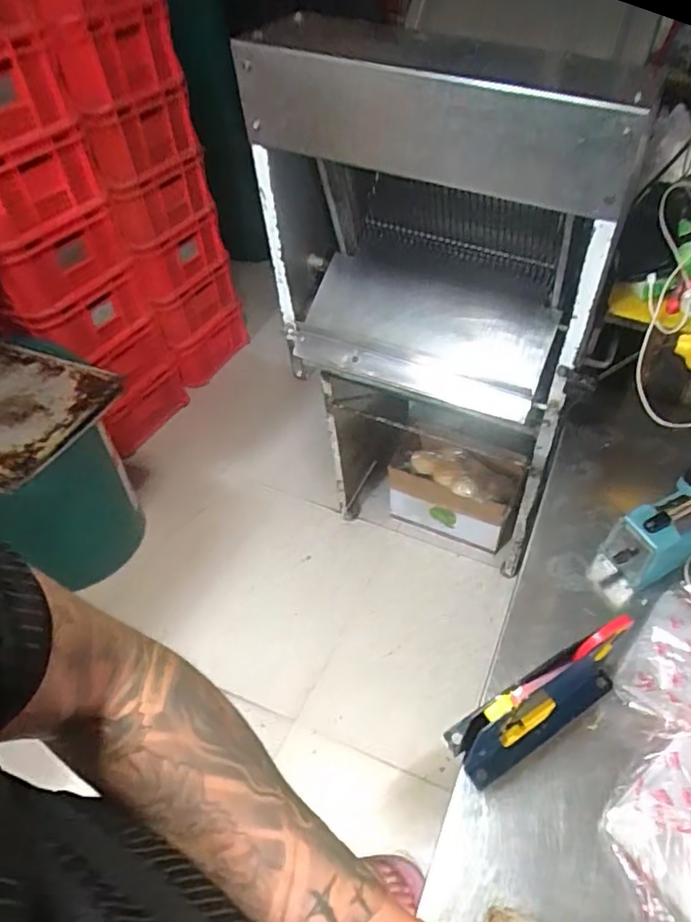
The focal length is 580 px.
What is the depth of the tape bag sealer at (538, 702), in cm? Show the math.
Edges: (453, 756), (633, 623)
Real span: about 24.0 cm
Span in pixels = sqrt((633 - 453)^2 + (756 - 623)^2) = 224 px
Distance = focal length * real span / span in pixels = 580 * 24.0 / 224 = 62.1 cm
